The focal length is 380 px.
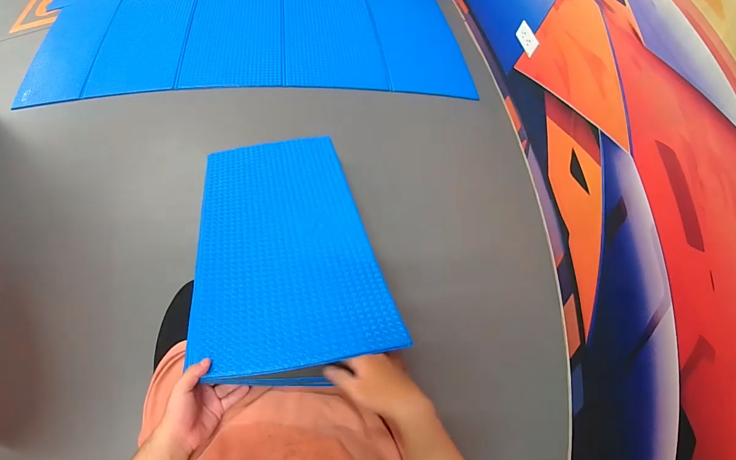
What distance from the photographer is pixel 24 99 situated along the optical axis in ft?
2.804

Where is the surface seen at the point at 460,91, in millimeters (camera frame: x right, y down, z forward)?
(343, -471, 1234)

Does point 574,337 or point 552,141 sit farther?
point 552,141

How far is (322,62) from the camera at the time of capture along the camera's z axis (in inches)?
45.93

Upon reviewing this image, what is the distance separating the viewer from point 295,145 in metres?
0.931

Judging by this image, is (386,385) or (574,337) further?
(574,337)

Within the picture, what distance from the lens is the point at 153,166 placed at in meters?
0.940

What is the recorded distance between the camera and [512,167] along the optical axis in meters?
1.151

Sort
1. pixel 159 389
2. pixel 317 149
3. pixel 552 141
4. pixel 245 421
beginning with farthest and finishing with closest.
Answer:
pixel 552 141 → pixel 317 149 → pixel 159 389 → pixel 245 421

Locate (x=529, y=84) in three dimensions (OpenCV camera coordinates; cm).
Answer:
(57.4, -47.2, 113.3)

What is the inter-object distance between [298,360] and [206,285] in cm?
22.0

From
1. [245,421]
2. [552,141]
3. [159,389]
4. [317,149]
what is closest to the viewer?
[245,421]

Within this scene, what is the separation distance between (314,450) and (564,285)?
90.5 centimetres

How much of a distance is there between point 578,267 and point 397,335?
2.315 ft

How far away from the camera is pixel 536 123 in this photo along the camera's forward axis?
44.42 inches

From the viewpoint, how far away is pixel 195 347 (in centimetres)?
49.3

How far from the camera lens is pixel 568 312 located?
1004 mm

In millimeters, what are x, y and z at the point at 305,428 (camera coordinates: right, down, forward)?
(-74, 277, 470)

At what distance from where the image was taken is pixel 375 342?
1.742 ft

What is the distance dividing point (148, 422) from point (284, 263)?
0.372 metres

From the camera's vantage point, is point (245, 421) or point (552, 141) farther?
point (552, 141)

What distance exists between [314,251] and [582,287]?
77.0 centimetres

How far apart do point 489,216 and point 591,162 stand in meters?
0.341
